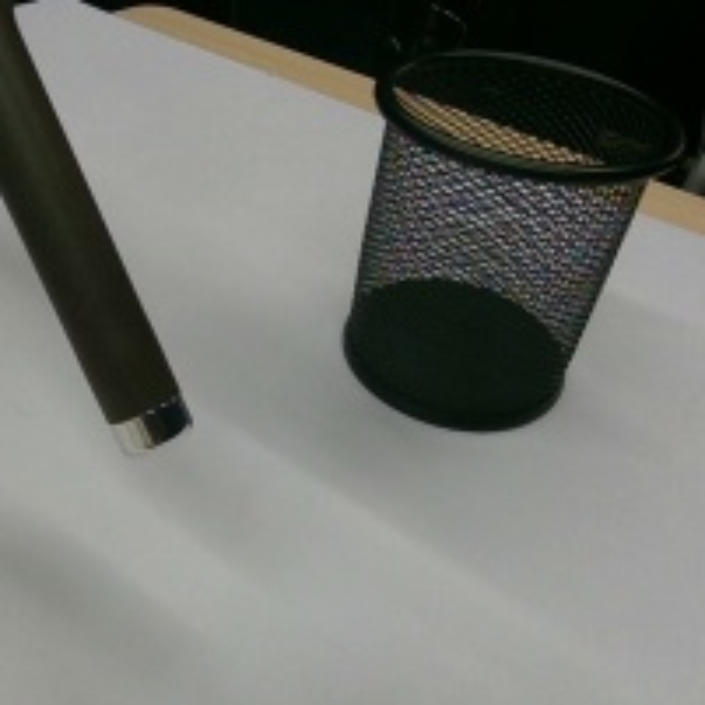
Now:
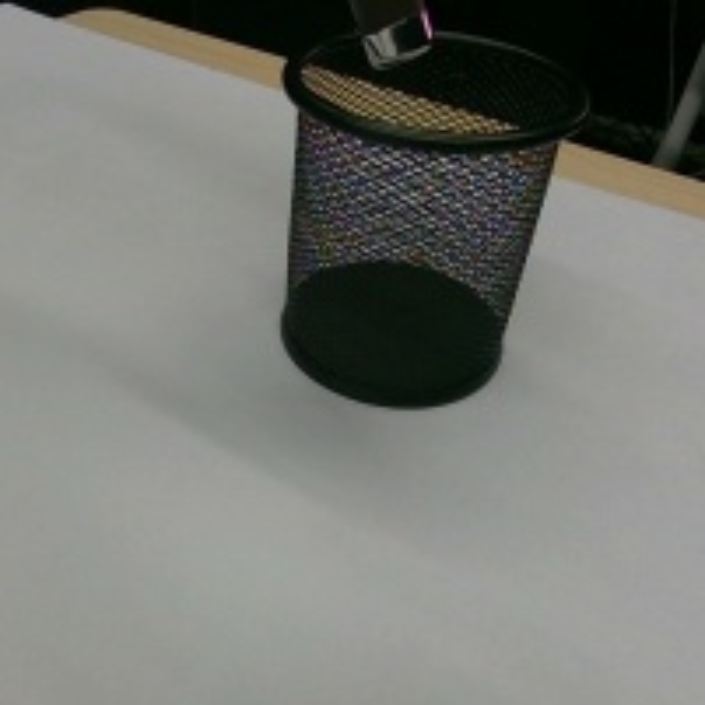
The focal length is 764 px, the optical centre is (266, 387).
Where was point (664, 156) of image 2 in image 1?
[696, 183]
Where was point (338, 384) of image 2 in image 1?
[400, 401]
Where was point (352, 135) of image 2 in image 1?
[444, 156]
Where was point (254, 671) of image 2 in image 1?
[315, 687]
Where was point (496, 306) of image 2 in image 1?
[563, 335]
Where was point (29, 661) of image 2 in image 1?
[92, 662]
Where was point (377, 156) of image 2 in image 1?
[459, 178]
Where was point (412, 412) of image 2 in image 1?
[472, 435]
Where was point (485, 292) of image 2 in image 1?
[555, 320]
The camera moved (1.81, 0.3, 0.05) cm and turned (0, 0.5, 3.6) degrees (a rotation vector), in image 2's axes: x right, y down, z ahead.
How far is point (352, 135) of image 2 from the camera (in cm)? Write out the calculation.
Same point in image 1: (444, 156)
Lens distortion: small
With the camera's turn undone = (444, 156) rotated by (0, -0.5, -3.6) degrees = (422, 146)
Parallax in x = 422 - 352 = 70 px
Pixels from centre = 422 - 266 = 156 px
Depth = (focal length * move right - pixels from centre * move ahead) / parallax = (764 * 1.81 - 156 * 0.05) / 70 = (1382.84 - 7.8) / 70 = 1375.04 / 70 = 19.6 cm
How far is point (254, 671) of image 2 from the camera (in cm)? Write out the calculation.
Same point in image 1: (315, 687)
Lens distortion: small
With the camera's turn undone = (315, 687) rotated by (0, -0.5, -3.6) degrees = (327, 683)
Parallax in x = 327 - 254 = 73 px
Pixels from centre = 327 - 266 = 61 px
Depth = (focal length * move right - pixels from centre * move ahead) / parallax = (764 * 1.81 - 61 * 0.05) / 73 = (1382.84 - 3.05) / 73 = 1379.79 / 73 = 18.9 cm
